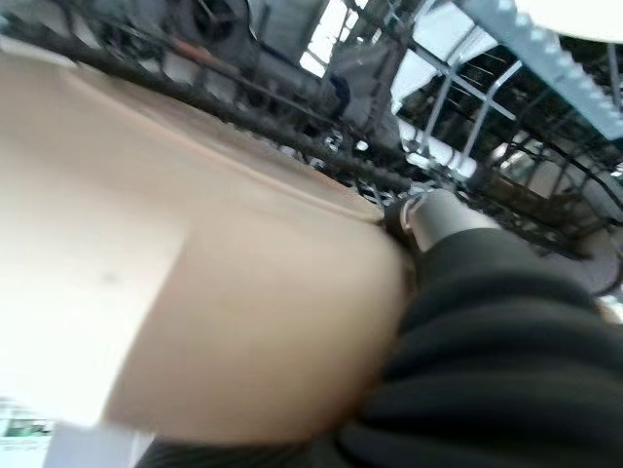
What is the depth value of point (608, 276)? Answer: Approx. 0.256 metres.
